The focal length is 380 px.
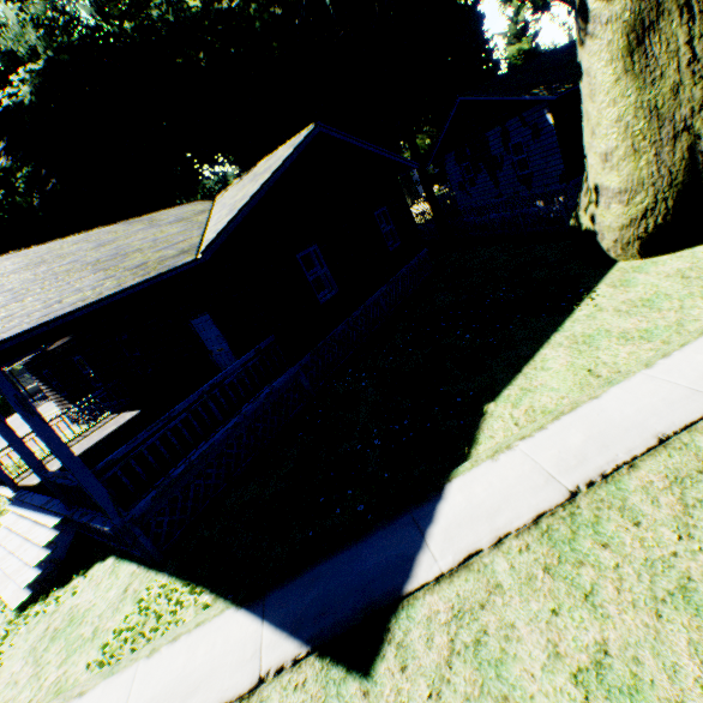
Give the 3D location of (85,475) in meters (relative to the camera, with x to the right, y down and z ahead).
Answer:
(-4.35, 2.03, 6.46)

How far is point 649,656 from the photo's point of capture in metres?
2.92

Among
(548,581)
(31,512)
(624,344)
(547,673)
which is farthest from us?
(31,512)

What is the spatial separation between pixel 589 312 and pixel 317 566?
721 centimetres

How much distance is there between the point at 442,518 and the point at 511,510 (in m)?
0.87

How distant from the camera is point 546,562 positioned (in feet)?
12.7

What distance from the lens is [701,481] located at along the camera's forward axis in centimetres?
385

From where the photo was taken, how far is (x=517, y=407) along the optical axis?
6.36m

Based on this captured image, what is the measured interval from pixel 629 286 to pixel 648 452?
533cm

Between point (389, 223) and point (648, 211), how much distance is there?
8.93m

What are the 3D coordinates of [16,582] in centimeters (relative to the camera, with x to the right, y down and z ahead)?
(-717, 493, 852)

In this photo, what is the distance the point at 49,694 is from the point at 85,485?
2722mm

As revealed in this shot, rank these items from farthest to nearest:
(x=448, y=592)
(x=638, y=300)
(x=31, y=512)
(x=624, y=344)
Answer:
(x=31, y=512) → (x=638, y=300) → (x=624, y=344) → (x=448, y=592)

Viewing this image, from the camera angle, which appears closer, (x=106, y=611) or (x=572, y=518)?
(x=572, y=518)

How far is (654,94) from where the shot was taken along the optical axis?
778 centimetres

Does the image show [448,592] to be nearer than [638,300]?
Yes

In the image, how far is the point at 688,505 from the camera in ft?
12.2

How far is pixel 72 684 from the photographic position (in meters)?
5.49

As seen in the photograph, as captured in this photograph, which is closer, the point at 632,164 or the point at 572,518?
the point at 572,518

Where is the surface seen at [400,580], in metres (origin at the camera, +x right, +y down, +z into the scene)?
(0.57, 2.63, 4.46)

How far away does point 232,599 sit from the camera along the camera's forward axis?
17.6 feet

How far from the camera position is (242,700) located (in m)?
4.09

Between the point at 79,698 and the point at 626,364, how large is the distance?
9.02 meters
